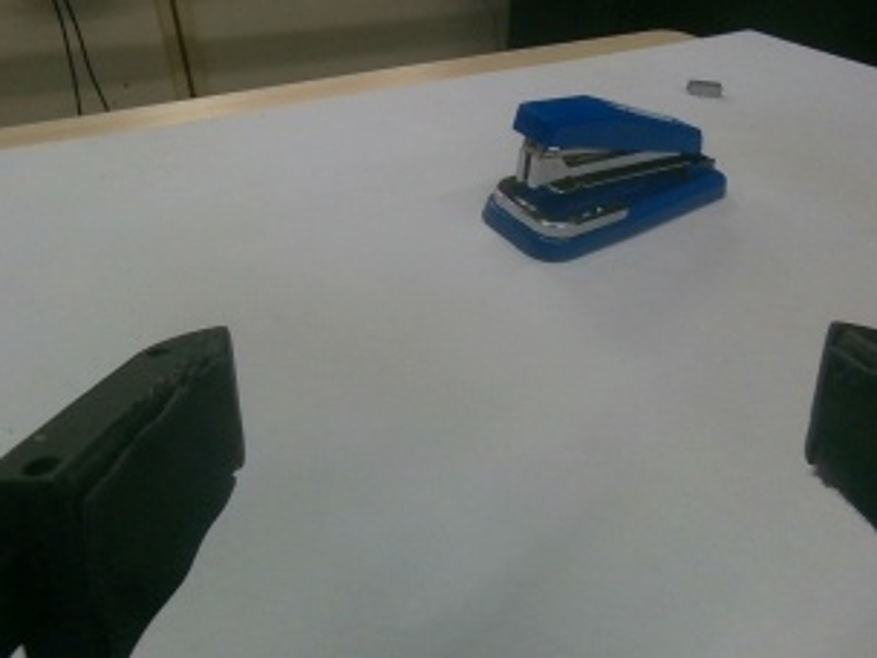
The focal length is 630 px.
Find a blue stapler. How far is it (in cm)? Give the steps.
Location: (615, 174)
Endpoints: (591, 248), (628, 109)
Size in pixels = sqrt((628 - 591)^2 + (248 - 109)^2) = 144 px
Physical size: about 6.6 cm
Depth = focal length * physical size / size in pixels = 630 * 6.6 / 144 = 28.9 cm
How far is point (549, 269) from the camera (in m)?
0.278
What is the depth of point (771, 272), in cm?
28.5
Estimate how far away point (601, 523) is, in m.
0.179
